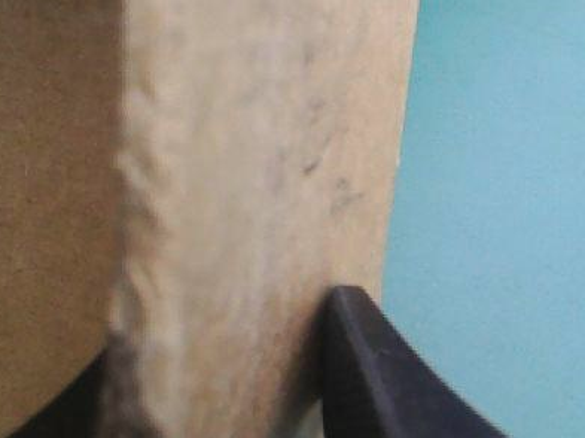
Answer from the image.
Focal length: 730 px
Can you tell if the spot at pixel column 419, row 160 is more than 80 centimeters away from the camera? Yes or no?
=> No
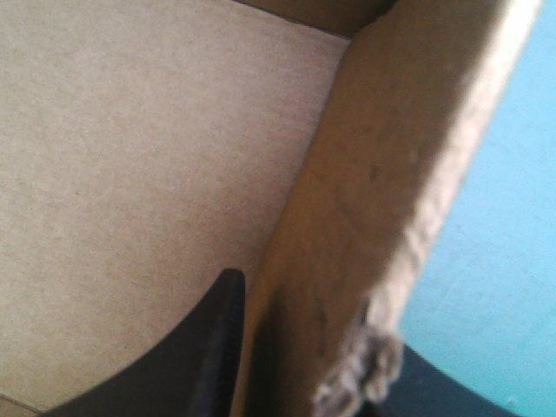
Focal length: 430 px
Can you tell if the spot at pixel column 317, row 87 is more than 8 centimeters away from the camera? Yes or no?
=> Yes
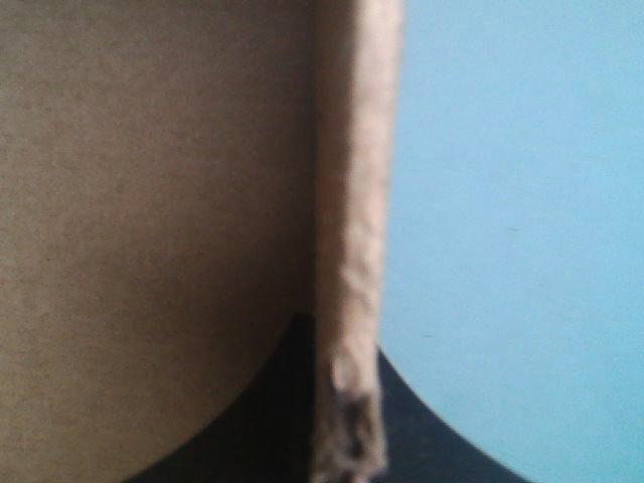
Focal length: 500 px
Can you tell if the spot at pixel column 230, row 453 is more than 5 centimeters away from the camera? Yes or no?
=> Yes
